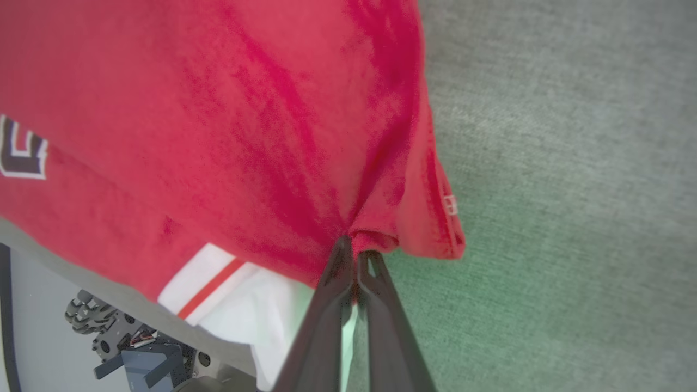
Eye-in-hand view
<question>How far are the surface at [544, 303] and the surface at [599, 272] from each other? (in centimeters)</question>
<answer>2.1 cm</answer>
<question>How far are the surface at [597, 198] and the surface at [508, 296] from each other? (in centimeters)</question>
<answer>4.5 cm</answer>
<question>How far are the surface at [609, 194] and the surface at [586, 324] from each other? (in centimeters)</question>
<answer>4.7 cm</answer>
